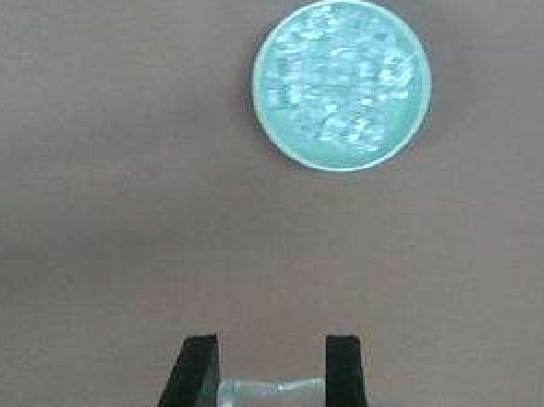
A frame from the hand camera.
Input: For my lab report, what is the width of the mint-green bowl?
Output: about 13.6 cm
